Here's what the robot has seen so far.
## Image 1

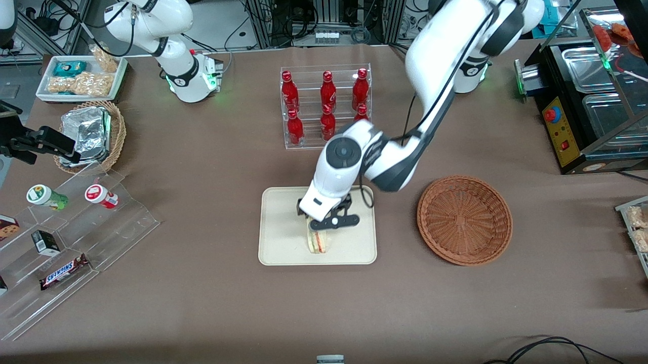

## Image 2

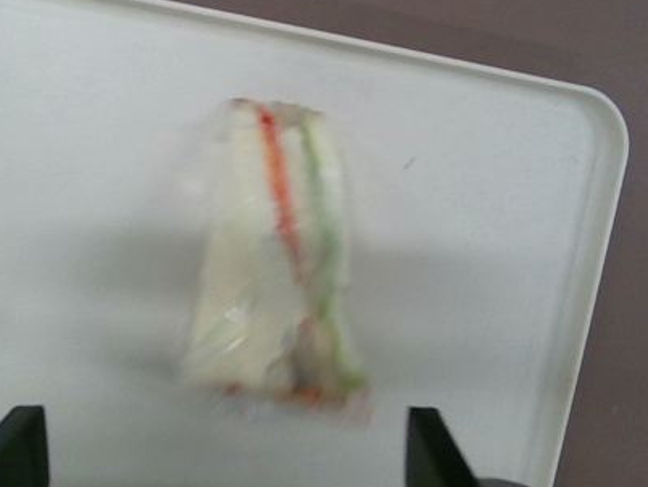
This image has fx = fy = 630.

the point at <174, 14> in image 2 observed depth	285 millimetres.
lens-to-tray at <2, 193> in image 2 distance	279 millimetres.
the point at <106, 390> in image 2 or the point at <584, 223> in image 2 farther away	The point at <584, 223> in image 2.
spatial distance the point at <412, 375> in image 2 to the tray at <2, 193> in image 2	227 millimetres.
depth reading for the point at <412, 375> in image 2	345 millimetres.
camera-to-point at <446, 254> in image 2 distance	337 millimetres.
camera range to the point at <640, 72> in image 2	347 millimetres.
